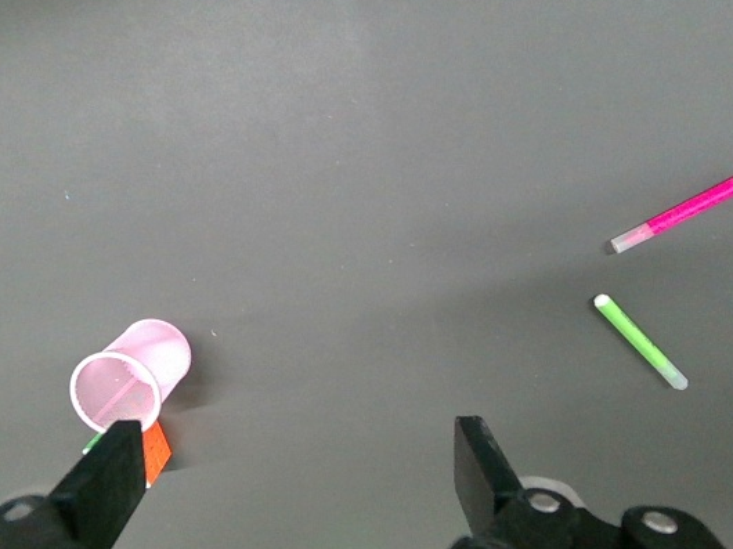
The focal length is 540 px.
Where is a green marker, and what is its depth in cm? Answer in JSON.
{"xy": [609, 307], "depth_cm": 52.7}
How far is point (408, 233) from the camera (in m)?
0.539
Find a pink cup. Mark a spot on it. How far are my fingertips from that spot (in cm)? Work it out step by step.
Where the fingertips would meet: at (301, 453), depth ≈ 16.4 cm
Pink cup: at (123, 382), depth ≈ 55.4 cm
Forward = object depth - fingertip depth = 55.4 - 16.4 = 39.0 cm
Right of the fingertips ≈ -20.9 cm
Down from the fingertips ≈ 7.4 cm
Total distance = √(forward² + right² + down²) = √(39.0² + (-20.9)² + 7.4²) = 44.9 cm
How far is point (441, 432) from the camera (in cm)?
59.0
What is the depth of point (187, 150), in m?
0.538
